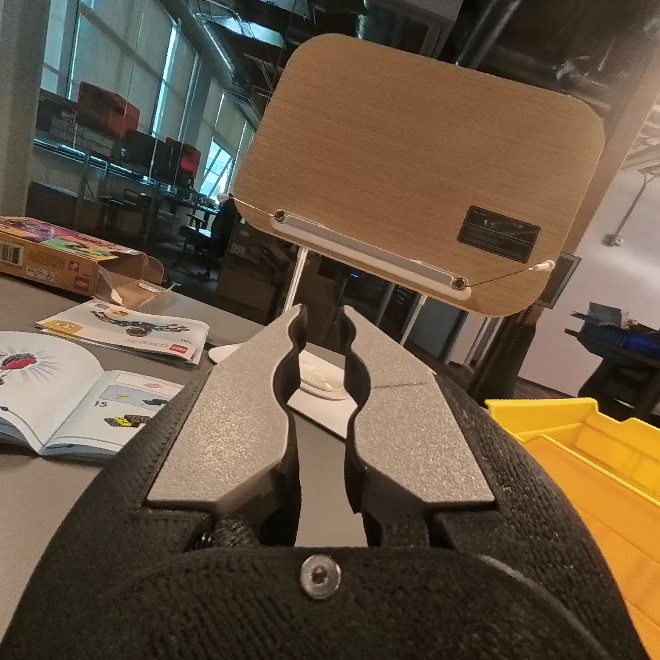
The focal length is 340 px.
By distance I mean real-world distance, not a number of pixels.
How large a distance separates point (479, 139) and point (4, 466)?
453 mm

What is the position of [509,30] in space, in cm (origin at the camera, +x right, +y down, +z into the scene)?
(142.3, -238.1, 283.2)

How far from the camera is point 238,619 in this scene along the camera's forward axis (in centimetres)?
4.5

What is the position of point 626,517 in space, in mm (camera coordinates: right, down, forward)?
(142, 91, 165)

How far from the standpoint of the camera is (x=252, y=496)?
6.6 cm

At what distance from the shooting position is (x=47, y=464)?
17.8 cm

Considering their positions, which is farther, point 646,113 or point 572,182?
point 646,113

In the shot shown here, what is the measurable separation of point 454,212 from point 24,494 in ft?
1.27

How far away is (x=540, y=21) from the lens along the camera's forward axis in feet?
9.15

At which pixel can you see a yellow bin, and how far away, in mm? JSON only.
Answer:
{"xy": [621, 483], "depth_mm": 167}

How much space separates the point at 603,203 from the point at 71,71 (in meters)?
6.00

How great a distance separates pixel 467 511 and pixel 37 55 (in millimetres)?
4056

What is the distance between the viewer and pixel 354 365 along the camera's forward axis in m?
0.10

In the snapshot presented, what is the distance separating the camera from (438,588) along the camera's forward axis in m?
0.05

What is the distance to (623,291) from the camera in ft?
14.76

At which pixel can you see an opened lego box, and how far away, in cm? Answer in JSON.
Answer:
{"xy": [26, 253], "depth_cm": 37.4}

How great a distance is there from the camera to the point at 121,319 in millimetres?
372

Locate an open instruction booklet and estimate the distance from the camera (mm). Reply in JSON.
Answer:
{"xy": [26, 395], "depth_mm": 191}

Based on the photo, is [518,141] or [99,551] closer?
[99,551]

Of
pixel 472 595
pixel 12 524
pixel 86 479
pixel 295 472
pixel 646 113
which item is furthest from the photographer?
pixel 646 113

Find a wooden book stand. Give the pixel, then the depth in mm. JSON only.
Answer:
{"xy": [414, 179], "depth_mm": 361}
